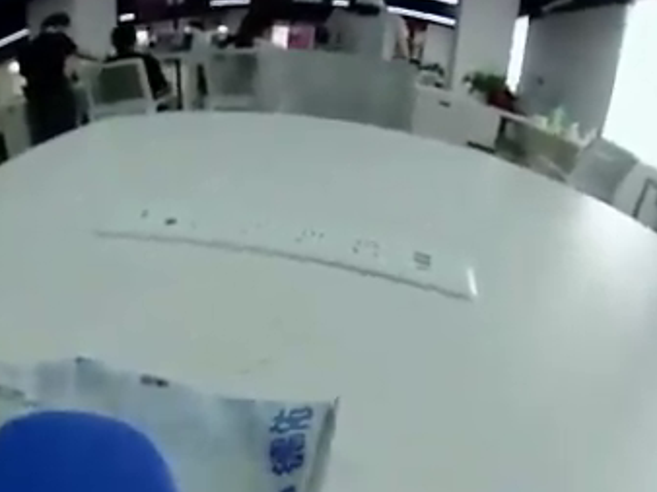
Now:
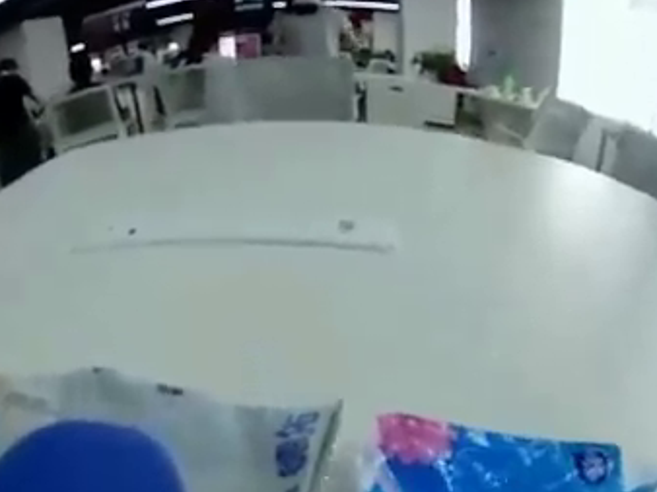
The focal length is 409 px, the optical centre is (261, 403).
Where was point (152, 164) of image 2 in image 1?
[188, 146]
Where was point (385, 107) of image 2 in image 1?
[431, 121]
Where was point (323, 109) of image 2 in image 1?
[368, 113]
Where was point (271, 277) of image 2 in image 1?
[321, 310]
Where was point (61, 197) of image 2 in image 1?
[84, 168]
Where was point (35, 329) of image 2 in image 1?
[30, 332]
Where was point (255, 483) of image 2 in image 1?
moved
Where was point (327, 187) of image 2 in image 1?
[384, 204]
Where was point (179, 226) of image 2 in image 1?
[214, 224]
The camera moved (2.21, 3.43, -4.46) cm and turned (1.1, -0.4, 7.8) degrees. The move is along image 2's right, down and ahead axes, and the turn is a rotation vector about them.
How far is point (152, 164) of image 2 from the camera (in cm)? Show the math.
Same point in image 1: (188, 146)
Lens distortion: too large to triangulate
Estimated depth ≈ 53.5 cm
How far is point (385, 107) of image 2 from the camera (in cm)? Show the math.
Same point in image 1: (431, 121)
Lens distortion: too large to triangulate
Estimated depth ≈ 210.5 cm
